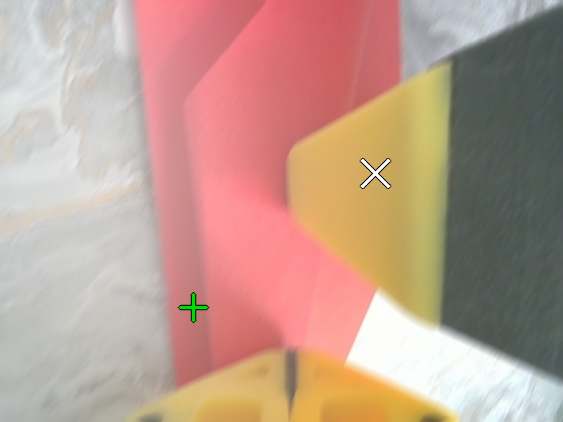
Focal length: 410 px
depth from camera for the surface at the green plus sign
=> It's about 3.3 inches away.
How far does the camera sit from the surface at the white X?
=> It's roughly 2.4 inches from the lens.
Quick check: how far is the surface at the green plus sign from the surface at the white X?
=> Roughly 1.9 inches in a straight line.
